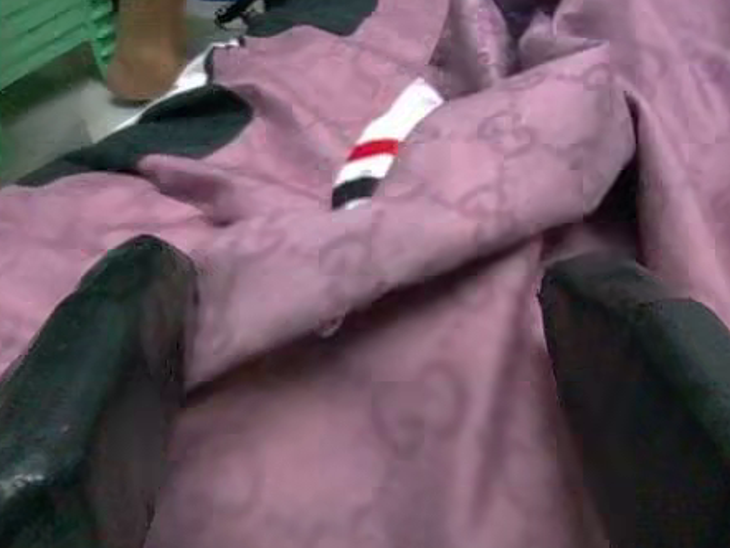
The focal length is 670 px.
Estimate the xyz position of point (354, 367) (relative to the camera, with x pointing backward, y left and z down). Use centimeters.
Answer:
(-10.5, 0.2, 1.4)

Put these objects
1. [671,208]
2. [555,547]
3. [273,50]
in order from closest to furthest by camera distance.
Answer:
[555,547] → [671,208] → [273,50]

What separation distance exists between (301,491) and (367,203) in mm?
44

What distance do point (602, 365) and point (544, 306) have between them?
2.2cm

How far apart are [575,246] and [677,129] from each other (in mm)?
42

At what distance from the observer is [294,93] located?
0.875ft

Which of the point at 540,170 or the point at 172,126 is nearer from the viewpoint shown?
the point at 540,170

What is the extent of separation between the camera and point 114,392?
0.065 meters

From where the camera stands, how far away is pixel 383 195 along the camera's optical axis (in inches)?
4.31

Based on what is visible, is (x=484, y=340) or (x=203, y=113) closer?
(x=484, y=340)

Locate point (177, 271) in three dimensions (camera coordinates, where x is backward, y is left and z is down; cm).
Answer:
(-9.7, 2.7, 0.0)

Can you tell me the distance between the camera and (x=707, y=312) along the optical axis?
7.9 centimetres

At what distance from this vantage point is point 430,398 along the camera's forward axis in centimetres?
10.4

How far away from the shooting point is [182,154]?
0.785ft

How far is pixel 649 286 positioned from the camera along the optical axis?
0.091 meters

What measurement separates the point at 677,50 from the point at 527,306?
101mm

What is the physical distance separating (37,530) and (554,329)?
77mm

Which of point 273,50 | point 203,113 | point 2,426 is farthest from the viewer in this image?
point 273,50

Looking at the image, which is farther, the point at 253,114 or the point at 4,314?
the point at 253,114

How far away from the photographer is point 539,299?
0.371ft

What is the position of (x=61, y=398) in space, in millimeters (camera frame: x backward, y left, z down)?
(-62, 28, 12)

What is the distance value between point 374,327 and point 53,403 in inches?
2.15

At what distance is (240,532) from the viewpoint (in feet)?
0.317
